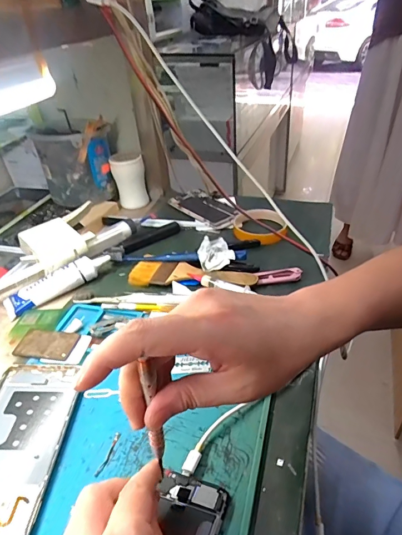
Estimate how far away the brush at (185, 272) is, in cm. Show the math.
Edges: (129, 273), (256, 274)
Real size across the view ≈ 16.6 cm
Apparent size = √((256 − 129)² + (274 − 273)²) = 127 px
Focal length ≈ 380 px
Distance = focal length × real size ÷ apparent size = 380 × 16.6 ÷ 127 = 49.7 cm
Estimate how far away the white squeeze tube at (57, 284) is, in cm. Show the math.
Edges: (6, 312), (111, 257)
Real size across the view ≈ 14.8 cm
Apparent size = √((111 − 6)² + (312 − 257)²) = 119 px
Distance = focal length × real size ÷ apparent size = 380 × 14.8 ÷ 119 = 47.3 cm
